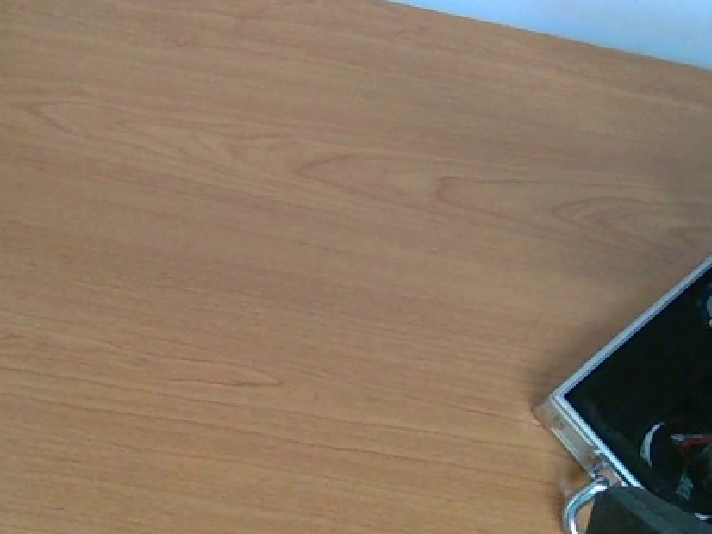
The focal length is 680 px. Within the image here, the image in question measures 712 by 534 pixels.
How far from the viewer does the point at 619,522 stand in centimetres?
9.0

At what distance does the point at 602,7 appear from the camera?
2.041 ft

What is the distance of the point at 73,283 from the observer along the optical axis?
16.43 inches

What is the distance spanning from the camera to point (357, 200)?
50.0 cm

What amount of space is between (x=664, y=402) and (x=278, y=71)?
1.210 ft

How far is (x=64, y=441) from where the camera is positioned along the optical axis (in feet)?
1.209

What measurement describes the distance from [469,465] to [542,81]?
349 millimetres

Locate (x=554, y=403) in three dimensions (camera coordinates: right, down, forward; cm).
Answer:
(11.9, 8.3, 42.2)

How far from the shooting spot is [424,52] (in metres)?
0.593

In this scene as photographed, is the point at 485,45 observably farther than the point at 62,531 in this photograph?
Yes

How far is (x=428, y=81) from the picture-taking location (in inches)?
22.69

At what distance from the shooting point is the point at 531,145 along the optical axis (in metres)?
0.565

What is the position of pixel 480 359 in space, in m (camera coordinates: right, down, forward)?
(0.081, 0.061, 0.458)

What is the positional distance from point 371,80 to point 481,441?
302mm

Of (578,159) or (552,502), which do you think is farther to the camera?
(578,159)

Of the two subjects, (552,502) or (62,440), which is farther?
(552,502)

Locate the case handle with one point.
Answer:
(581, 507)

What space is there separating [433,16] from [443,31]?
20 millimetres
